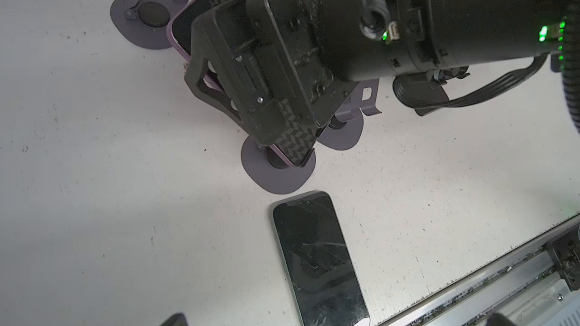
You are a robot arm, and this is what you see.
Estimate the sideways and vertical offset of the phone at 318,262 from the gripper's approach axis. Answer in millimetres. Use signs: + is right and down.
[-7, 156]

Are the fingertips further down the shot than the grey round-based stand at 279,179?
yes

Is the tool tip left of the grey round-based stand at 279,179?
no

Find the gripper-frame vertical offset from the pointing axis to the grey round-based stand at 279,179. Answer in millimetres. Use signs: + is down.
91

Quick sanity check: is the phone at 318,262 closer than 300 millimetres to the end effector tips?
yes

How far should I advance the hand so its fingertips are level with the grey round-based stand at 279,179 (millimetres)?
229

